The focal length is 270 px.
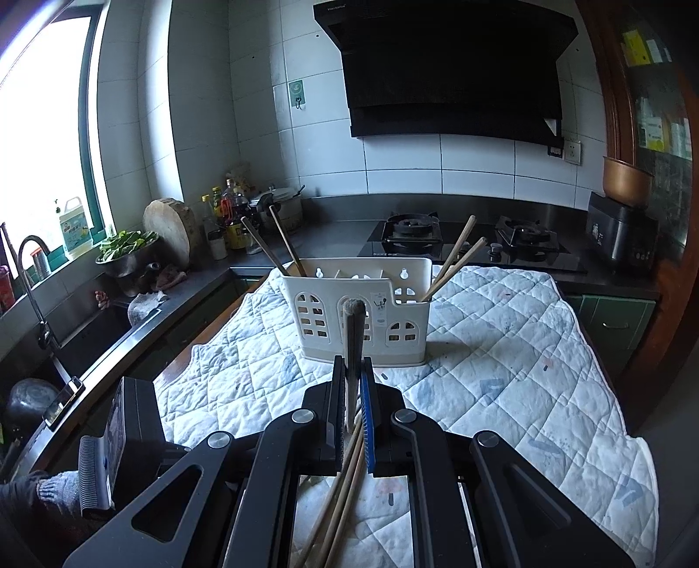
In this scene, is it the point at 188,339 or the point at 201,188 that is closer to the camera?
the point at 188,339

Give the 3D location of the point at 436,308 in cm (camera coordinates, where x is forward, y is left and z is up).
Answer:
(48.9, -16.7, -1.9)

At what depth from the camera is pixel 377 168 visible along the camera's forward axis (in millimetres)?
1062

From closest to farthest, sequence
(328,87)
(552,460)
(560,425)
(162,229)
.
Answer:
(552,460), (560,425), (162,229), (328,87)

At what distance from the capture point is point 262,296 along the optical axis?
22.89 inches

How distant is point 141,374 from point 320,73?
1308mm

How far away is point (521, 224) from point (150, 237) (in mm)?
1373

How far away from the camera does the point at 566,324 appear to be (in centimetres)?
38.3

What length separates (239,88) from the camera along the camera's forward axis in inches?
38.55

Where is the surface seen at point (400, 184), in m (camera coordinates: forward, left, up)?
(1.072, -0.227, 0.487)

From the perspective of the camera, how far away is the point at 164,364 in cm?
60.1

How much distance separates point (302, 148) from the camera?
43.12 inches

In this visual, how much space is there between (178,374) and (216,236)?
0.661 m

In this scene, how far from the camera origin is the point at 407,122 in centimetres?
86.8

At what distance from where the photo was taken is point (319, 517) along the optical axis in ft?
0.640

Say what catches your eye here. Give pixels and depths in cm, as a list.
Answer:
- holder [399, 312]: 33.2 cm
- chopstick [353, 331]: 10.0 cm

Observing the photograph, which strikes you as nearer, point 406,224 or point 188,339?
point 188,339

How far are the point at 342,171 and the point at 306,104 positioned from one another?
1.230ft
